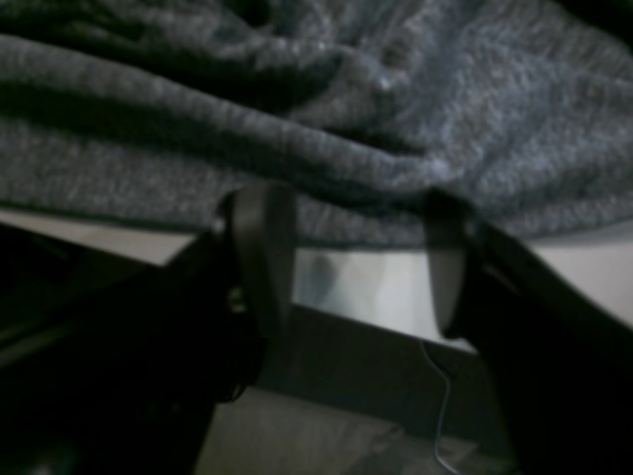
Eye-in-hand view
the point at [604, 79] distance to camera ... 0.12 m.
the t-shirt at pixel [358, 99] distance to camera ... 0.12 m.
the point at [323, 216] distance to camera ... 0.13 m.
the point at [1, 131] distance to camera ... 0.12 m.
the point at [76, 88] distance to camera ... 0.11 m.
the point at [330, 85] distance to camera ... 0.12 m.
